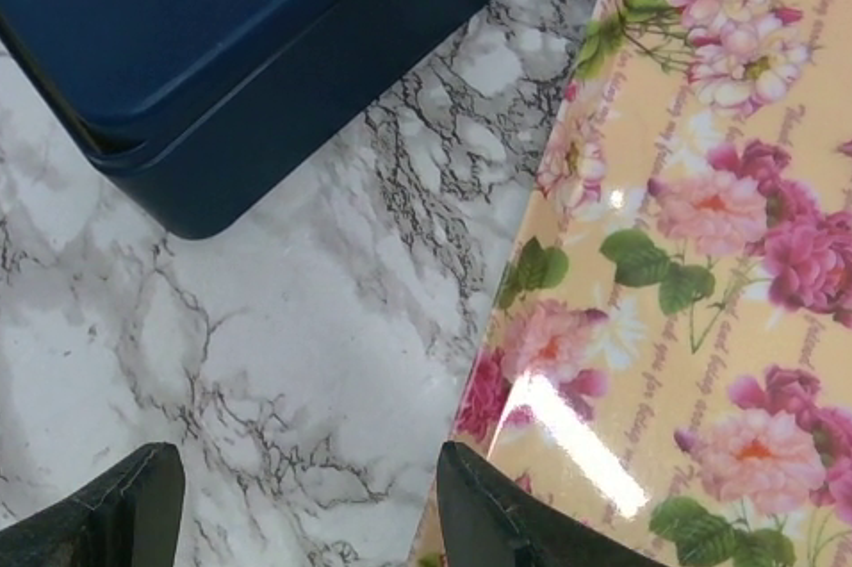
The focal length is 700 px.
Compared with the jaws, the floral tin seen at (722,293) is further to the right in the image.
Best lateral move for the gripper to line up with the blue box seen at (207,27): left.
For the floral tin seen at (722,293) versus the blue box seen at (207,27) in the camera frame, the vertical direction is down.
